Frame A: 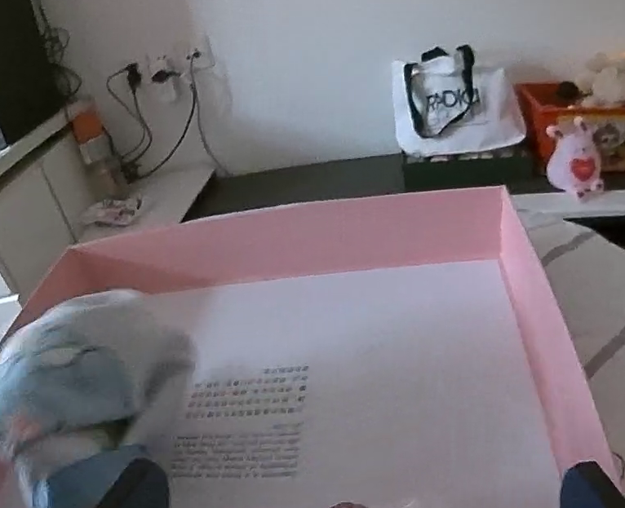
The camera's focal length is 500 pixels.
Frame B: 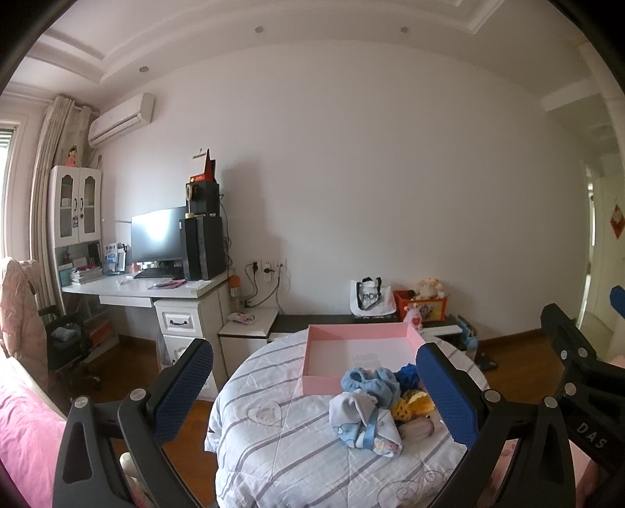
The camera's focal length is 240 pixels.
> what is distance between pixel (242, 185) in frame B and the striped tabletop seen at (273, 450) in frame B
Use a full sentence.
The estimated distance from the striped tabletop seen at (273, 450) in frame B to pixel (242, 185) in frame B is 182.2 centimetres.
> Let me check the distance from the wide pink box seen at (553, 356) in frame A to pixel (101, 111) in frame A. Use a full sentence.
The vector from the wide pink box seen at (553, 356) in frame A to pixel (101, 111) in frame A has a length of 145.8 centimetres.
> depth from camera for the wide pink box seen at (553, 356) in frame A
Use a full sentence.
Relative to the camera, the wide pink box seen at (553, 356) in frame A sits at a depth of 18.4 centimetres.
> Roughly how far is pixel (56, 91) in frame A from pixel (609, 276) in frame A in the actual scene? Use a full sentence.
The Euclidean distance from pixel (56, 91) in frame A to pixel (609, 276) in frame A measures 140.2 centimetres.
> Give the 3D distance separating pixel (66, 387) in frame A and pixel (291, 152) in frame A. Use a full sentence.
distance from pixel (66, 387) in frame A to pixel (291, 152) in frame A is roughly 125.8 centimetres
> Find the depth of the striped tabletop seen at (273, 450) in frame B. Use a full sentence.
In camera coordinates, the striped tabletop seen at (273, 450) in frame B has a depth of 31.8 centimetres.
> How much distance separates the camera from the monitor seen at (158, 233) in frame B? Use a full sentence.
From the look of it, the monitor seen at (158, 233) in frame B is 178.4 centimetres from the camera.
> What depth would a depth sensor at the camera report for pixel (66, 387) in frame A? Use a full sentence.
The picture puts pixel (66, 387) in frame A at a depth of 16.1 centimetres.
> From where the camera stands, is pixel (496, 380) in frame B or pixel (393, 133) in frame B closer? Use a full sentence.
Checking pixel (496, 380) in frame B against pixel (393, 133) in frame B, the one with less depth is pixel (496, 380) in frame B.
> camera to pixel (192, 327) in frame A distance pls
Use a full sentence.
Relative to the camera, pixel (192, 327) in frame A sits at a depth of 29.1 centimetres.
